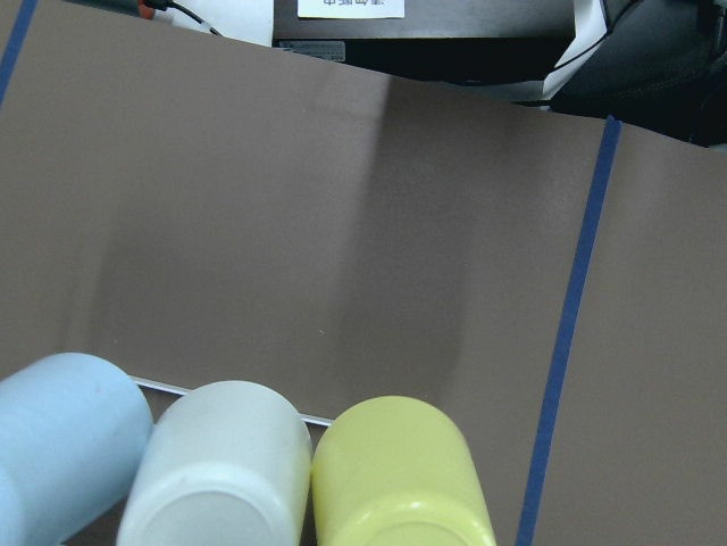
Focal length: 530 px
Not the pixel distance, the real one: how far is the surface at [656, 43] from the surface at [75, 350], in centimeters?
In the real scene, the surface at [656, 43] and the surface at [75, 350] are separated by 48.4 cm, point to point.
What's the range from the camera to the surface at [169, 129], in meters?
In camera coordinates, the surface at [169, 129] has a depth of 0.349 m.
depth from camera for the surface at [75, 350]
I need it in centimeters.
The range from the camera to the surface at [75, 350] is 33.2 cm.
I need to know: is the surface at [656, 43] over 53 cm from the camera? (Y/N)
N
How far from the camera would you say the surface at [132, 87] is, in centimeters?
Relative to the camera, the surface at [132, 87] sits at a depth of 35.2 cm.
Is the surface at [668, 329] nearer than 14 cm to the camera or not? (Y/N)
N
